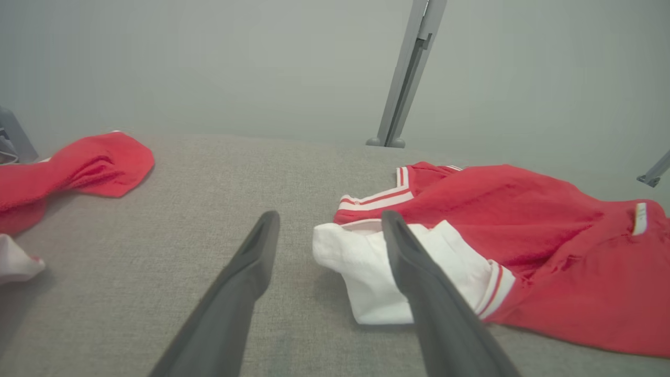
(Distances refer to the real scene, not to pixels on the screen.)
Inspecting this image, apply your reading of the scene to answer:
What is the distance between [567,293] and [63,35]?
925 millimetres

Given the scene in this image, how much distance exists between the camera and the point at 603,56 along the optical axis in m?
0.605

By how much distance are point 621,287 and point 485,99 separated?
596mm

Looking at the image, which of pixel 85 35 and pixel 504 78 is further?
pixel 504 78

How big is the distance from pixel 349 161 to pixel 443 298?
294 millimetres

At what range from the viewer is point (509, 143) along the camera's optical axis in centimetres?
76.0

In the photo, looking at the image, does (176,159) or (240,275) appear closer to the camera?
(240,275)

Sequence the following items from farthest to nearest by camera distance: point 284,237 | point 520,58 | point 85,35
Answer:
point 520,58 → point 85,35 → point 284,237

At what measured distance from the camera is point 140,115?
24.79 inches

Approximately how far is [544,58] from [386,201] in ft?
2.283

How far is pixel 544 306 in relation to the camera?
0.181 meters

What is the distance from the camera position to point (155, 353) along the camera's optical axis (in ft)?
0.466

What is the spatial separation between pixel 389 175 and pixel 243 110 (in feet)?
1.575

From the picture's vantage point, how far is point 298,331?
0.162 m

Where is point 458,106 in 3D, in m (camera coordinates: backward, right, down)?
(-0.681, 0.328, -0.250)

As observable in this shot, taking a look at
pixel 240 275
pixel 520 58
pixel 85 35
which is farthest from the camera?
pixel 520 58

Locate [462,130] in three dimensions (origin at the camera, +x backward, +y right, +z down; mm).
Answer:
(-726, 362, -199)

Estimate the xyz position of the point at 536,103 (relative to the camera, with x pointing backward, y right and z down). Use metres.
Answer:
(-0.683, 0.547, -0.262)

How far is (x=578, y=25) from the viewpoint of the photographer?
562mm

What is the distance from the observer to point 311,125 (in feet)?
2.242

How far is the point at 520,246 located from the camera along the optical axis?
0.208m

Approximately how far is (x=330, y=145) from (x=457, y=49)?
44.9 centimetres

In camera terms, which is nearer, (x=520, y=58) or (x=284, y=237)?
(x=284, y=237)
